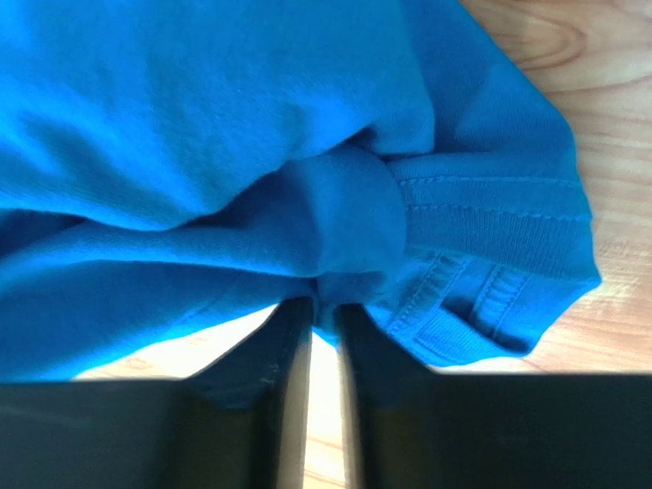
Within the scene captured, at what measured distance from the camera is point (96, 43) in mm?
89

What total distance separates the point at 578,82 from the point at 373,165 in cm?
4.7

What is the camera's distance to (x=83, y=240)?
111 millimetres

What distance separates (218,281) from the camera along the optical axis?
0.402 feet

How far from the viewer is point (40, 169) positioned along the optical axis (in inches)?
3.73

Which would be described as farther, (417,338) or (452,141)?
(417,338)

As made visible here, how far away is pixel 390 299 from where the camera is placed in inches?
5.93

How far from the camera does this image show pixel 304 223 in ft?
0.359

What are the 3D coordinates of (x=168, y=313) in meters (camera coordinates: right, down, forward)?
(-0.041, 0.018, 0.122)

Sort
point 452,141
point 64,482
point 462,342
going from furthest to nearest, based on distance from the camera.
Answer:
point 462,342 > point 452,141 > point 64,482

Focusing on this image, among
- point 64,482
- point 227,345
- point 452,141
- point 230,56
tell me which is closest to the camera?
point 64,482

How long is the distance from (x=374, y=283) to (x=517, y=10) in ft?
0.239

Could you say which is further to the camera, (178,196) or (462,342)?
(462,342)

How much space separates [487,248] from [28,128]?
0.343ft

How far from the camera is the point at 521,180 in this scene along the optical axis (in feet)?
0.353

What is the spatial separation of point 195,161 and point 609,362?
0.147 meters

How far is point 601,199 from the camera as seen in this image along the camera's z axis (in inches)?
4.62

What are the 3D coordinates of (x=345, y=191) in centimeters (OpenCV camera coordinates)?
(0.4, -1.2, 10.7)

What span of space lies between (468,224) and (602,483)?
90 mm

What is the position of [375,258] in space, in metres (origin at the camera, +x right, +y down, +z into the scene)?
(0.012, 0.003, 0.116)

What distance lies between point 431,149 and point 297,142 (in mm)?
32

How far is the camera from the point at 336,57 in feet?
0.291

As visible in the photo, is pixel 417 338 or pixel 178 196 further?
pixel 417 338
